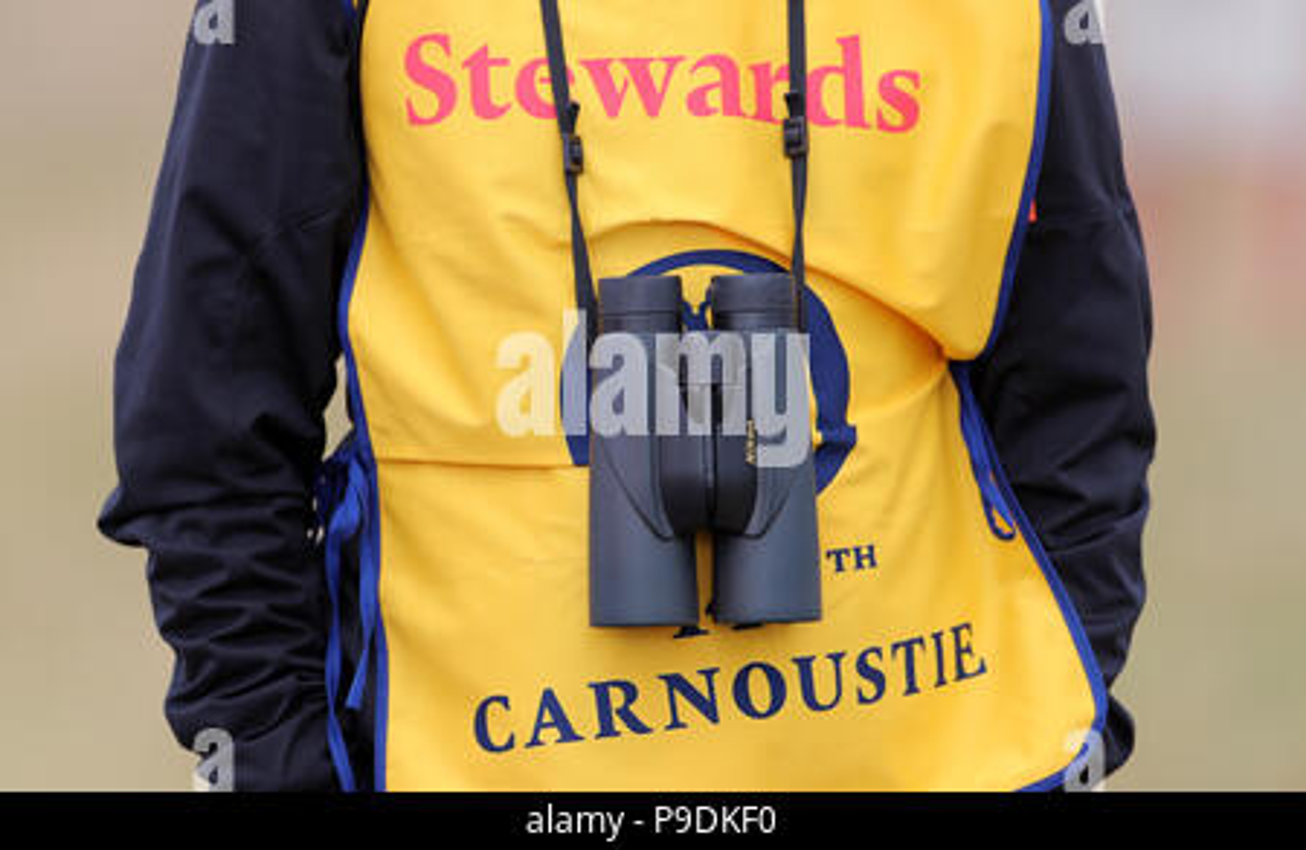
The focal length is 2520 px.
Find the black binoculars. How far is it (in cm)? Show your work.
Position in the image: (700, 456)
Opposite edges: (697, 622), (712, 279)
Apparent size = sqrt((712 - 697)^2 + (622 - 279)^2) = 343 px
Physical size ≈ 14.5 cm
Distance = focal length * physical size / apparent size = 2520 * 14.5 / 343 = 106.5 cm
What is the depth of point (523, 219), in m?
1.09
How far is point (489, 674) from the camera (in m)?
1.10
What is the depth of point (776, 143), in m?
1.11
